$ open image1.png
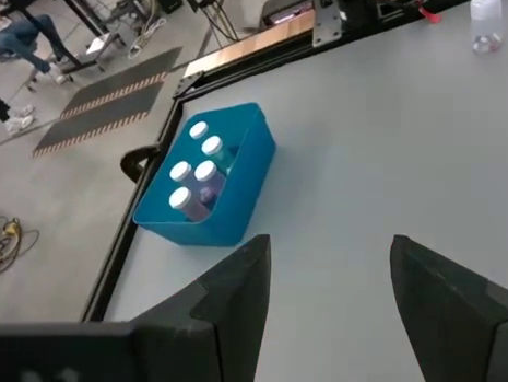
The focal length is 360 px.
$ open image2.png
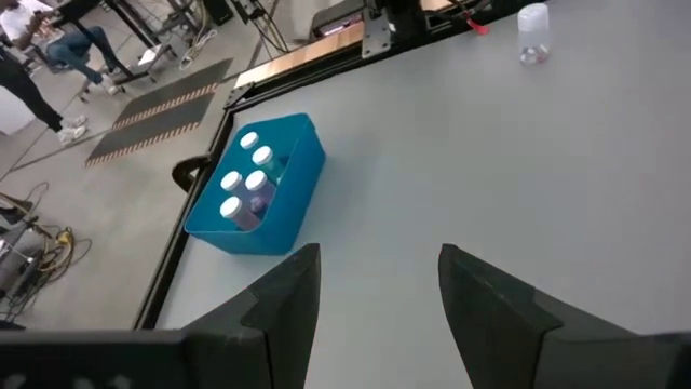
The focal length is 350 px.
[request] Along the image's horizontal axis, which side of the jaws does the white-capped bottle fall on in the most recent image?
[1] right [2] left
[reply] [1] right
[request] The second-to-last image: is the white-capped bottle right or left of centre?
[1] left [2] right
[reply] [2] right
